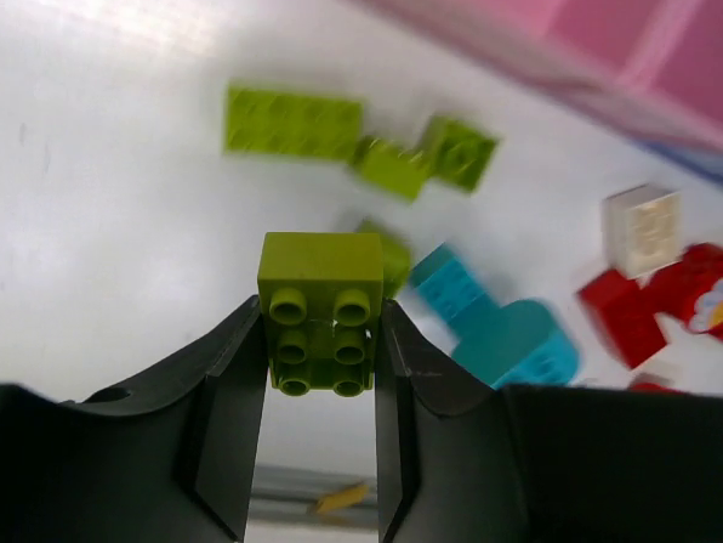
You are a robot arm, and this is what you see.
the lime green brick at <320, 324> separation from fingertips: 14 millimeters
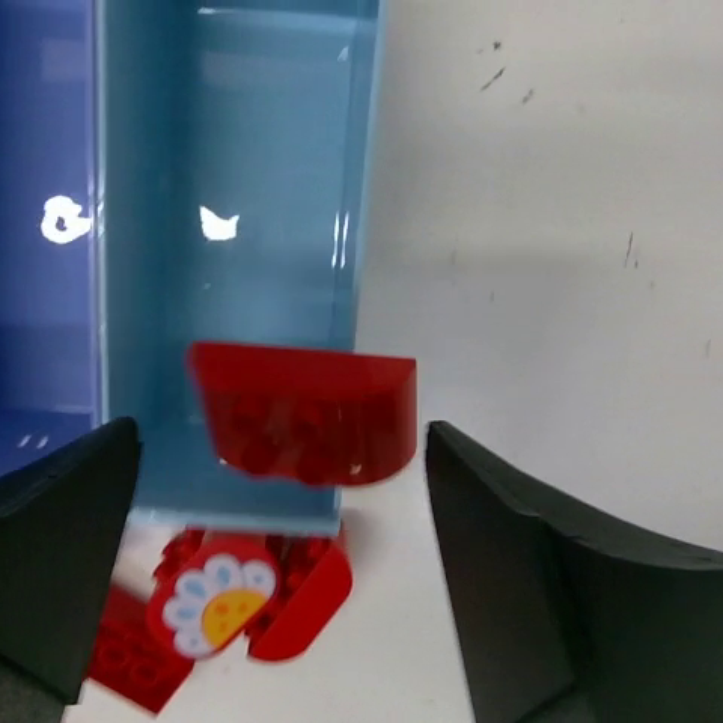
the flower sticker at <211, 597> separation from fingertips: 120 millimeters
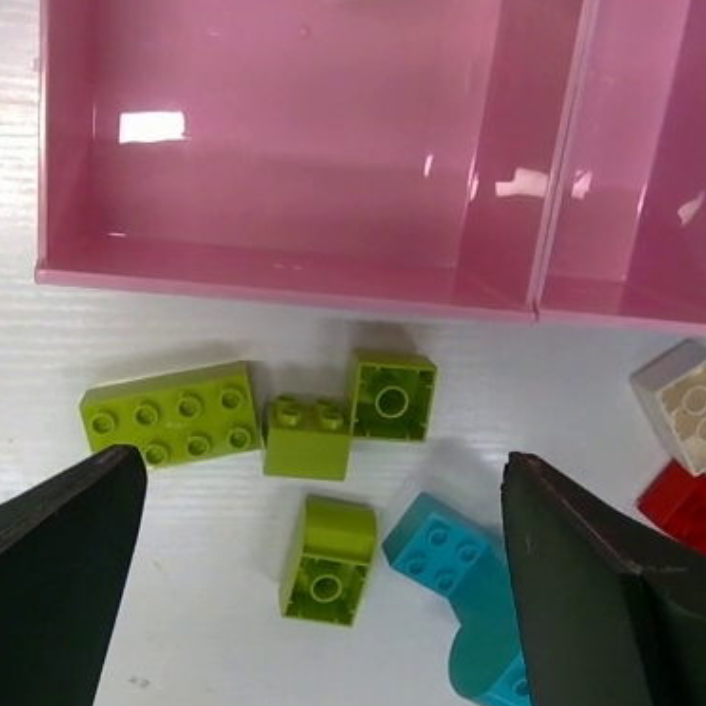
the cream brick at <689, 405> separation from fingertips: 224 millimeters
